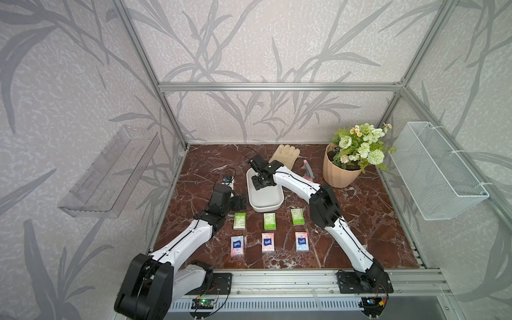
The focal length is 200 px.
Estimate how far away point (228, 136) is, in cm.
122.5
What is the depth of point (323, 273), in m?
0.785
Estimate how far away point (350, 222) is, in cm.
91.1
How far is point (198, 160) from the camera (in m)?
1.154
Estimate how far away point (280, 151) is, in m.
1.177
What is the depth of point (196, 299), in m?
0.709
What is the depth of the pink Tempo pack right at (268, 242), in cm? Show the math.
Edge pixels: (268, 232), (268, 251)
Real size: about 7.6 cm
Size in the image = 251 - 232 = 19 px
Distance from the camera = focal length * real size / size in the image = 200 * 7.6 / 19 = 80.0 cm
